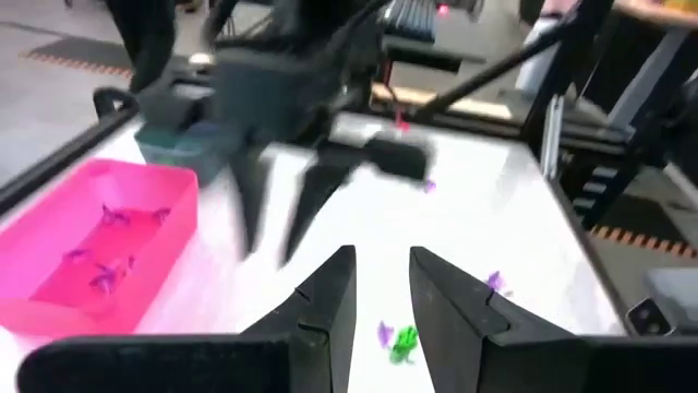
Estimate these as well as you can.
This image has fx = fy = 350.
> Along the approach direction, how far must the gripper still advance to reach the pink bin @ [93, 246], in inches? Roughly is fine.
10 inches along the approach axis.
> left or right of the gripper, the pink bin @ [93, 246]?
My answer: left.
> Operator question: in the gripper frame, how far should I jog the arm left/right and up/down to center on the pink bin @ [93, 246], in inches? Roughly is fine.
The gripper should go 12 inches left and 5 inches down.
